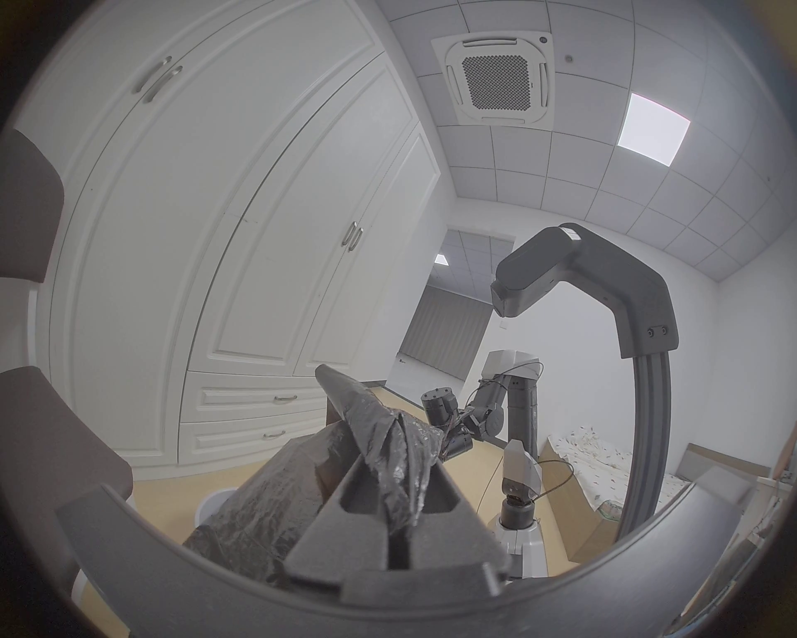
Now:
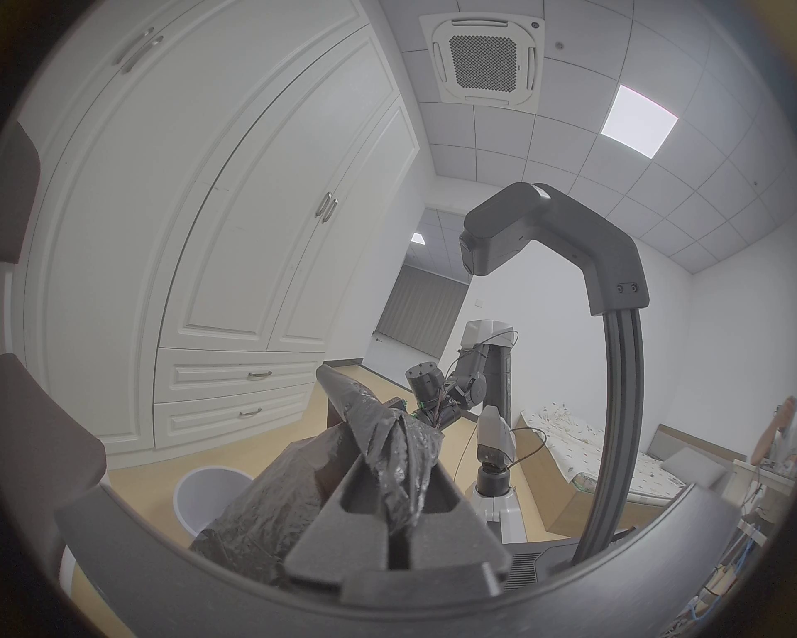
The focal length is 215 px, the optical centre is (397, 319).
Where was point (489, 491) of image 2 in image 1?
[513, 524]
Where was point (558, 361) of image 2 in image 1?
[586, 383]
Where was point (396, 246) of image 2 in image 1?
[419, 270]
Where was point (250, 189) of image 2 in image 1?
[279, 220]
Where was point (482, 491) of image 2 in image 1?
[505, 523]
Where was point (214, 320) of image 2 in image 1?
[243, 346]
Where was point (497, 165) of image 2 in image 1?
[517, 184]
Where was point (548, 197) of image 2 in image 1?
[579, 238]
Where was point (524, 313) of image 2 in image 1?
[550, 334]
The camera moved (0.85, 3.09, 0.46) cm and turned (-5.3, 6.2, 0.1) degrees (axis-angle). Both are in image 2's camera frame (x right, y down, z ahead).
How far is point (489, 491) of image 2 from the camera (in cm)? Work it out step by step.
In image 1: (513, 524)
Lens distortion: too large to triangulate
Estimated depth: about 42.6 cm
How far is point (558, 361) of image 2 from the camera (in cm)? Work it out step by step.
In image 1: (586, 383)
Lens distortion: too large to triangulate
Estimated depth: about 199.1 cm
